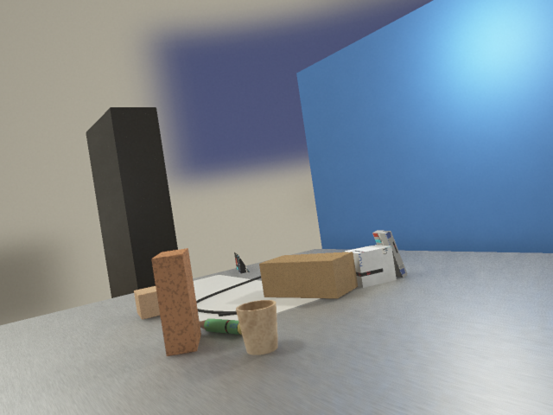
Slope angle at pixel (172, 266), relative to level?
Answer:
90 deg
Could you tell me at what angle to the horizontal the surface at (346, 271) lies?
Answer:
90 deg
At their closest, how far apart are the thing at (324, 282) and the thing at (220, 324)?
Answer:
161 mm
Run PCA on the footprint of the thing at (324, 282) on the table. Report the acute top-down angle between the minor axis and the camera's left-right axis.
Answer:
54 deg
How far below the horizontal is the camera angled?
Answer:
1 deg
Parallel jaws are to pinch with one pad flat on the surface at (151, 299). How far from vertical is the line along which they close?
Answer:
90 deg
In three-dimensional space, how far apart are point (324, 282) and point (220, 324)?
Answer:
191 mm
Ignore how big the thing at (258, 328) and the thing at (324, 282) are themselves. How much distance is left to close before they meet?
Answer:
187 mm
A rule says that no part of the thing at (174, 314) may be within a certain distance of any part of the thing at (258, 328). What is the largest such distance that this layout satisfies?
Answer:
64 mm
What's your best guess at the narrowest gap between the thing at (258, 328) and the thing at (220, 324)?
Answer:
43 mm
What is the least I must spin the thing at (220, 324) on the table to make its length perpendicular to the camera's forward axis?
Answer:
36 deg
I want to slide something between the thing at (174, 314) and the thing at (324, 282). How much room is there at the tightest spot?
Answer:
184 mm
